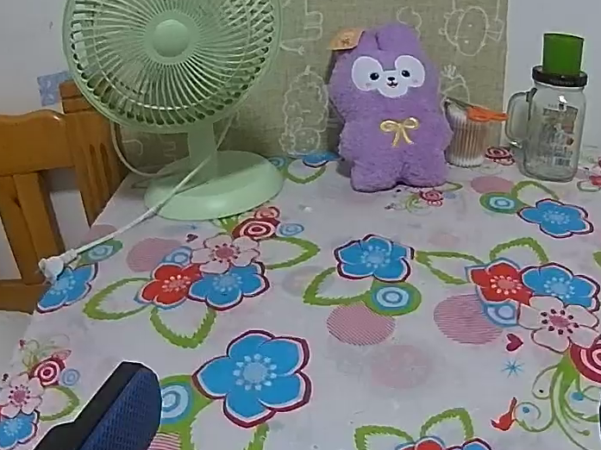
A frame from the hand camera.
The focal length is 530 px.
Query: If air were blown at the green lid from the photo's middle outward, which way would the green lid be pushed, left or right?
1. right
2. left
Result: 1
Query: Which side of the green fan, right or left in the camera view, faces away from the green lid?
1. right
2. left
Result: 2
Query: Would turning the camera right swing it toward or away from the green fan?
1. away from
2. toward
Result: 1
